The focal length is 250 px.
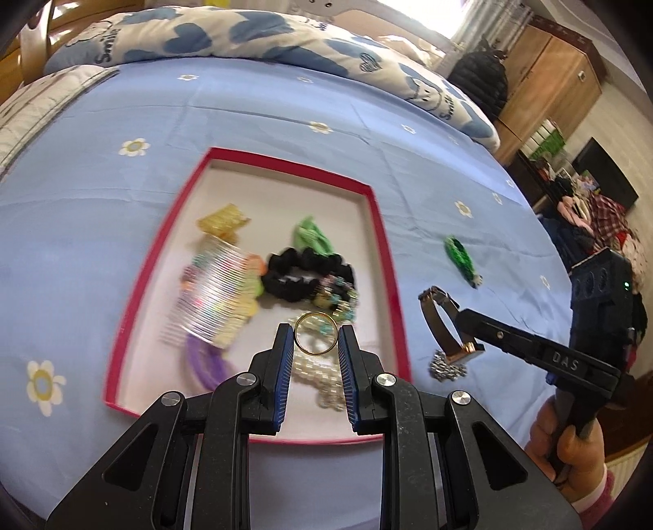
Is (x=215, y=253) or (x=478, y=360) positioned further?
(x=478, y=360)

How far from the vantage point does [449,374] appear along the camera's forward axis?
0.712 feet

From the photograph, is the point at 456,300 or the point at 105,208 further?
the point at 456,300

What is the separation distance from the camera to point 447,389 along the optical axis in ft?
0.687

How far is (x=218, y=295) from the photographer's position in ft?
0.592

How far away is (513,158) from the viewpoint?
153.9cm

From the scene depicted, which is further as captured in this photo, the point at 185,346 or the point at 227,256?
the point at 227,256

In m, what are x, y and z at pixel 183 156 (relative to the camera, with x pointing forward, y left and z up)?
(0.266, 0.168, 0.143)

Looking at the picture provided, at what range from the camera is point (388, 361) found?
0.198 metres

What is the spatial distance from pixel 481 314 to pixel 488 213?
0.481 m

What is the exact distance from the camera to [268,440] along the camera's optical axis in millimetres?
126

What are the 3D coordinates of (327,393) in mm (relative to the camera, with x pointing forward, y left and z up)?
(172, -9, -93)

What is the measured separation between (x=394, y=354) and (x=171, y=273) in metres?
0.200

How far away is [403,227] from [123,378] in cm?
35.4

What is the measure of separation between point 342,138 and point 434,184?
0.682 ft

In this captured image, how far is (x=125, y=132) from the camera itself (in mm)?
255

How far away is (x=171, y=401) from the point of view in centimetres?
6.4

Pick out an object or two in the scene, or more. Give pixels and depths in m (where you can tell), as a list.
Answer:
- light green scrunchie (312,236): 0.240 m
- pearl strand (322,379)
- gold clip (222,220): 0.202 m
- purple coil tie (203,362)
- light blue sheet (285,102): 0.436 m
- shallow red-rimmed box (386,253): 0.250 m
